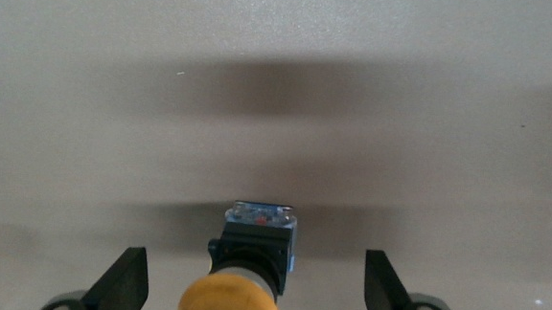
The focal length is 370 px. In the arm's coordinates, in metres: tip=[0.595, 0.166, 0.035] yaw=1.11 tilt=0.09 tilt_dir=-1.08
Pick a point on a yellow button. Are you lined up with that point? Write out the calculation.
Yellow button: at (233, 306)
Where the gripper would land: (259, 259)
Offset right in the picture ≈ -0.004 m
Offset up in the picture ≈ 0.004 m
Picture right, in the arm's axes = (cos(yaw), sin(yaw)) = (cos(1.11), sin(1.11)) = (0.445, 0.896)
Picture up, in the arm's axes = (-sin(yaw), cos(yaw)) = (-0.896, 0.445)
Move = offset right × picture right + offset up × picture up = -0.004 × (0.445, 0.896) + 0.004 × (-0.896, 0.445) = (-0.005, -0.002) m
Goal = tip + move = (0.595, 0.166) + (-0.005, -0.002) = (0.590, 0.164) m
Length of the move = √((-0.005)² + (-0.002)²) = 0.005 m
Lined up (within 0.02 m)? 0.005 < 0.02, so yes
